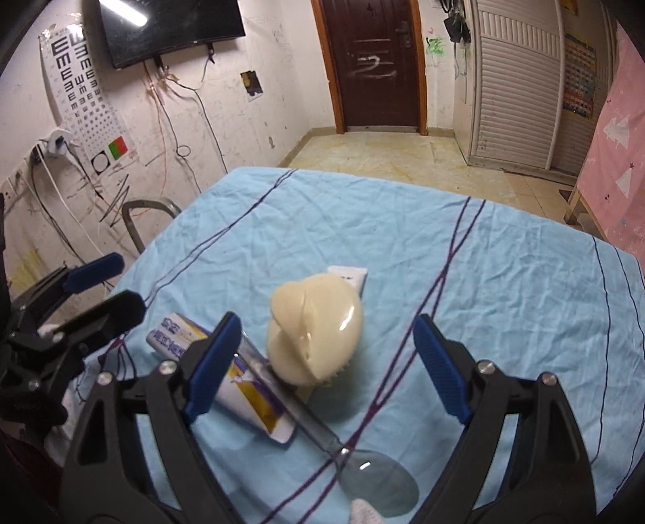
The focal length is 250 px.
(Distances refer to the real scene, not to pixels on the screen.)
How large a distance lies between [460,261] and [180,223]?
0.30m

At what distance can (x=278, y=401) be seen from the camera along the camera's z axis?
116mm

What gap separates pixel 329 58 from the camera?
1.74 metres

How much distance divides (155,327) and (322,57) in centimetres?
245.6

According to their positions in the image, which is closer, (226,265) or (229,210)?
(226,265)

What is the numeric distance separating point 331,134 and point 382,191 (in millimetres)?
2415

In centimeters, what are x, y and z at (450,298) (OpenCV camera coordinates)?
(8.3, 3.0, 15.0)

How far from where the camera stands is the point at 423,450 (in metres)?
0.09

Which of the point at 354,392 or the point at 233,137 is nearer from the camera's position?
the point at 354,392

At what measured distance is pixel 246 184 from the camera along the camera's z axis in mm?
297

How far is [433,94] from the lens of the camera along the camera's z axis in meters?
1.77

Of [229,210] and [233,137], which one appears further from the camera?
[233,137]

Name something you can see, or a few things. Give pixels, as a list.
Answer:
- small white packet [348, 276]
- clear plastic spoon [363, 475]

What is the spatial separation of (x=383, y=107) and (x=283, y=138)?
101.3 centimetres

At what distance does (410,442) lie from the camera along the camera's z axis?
0.314 feet

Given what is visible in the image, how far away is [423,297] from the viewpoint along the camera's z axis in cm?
15.5

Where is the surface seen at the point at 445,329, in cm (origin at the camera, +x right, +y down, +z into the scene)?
(7.4, 4.7, 13.7)

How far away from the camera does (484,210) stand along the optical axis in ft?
0.65
